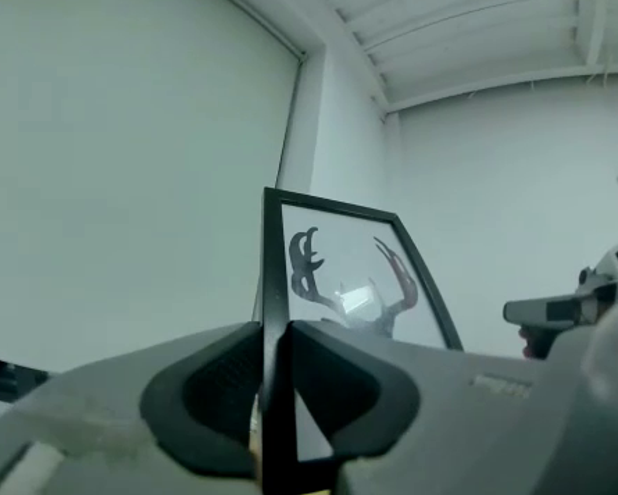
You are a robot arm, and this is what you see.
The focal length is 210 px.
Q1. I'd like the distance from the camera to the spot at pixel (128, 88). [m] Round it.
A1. 0.41 meters

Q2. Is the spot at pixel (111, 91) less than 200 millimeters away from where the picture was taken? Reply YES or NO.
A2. NO

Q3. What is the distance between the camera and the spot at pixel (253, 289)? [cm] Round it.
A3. 92 centimeters

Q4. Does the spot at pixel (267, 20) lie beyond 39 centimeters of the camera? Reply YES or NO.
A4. YES

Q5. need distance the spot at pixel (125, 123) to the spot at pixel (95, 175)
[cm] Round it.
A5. 21 centimeters

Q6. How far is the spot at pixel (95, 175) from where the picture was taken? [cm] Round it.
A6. 40 centimeters

